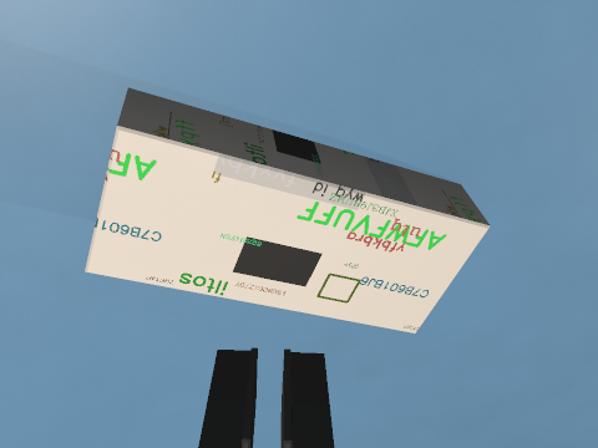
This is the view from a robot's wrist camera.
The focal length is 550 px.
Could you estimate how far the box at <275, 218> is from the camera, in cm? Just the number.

17.7

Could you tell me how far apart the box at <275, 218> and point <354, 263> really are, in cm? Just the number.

3.5

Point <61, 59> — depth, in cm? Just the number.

16.7

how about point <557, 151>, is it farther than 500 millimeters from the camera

No.

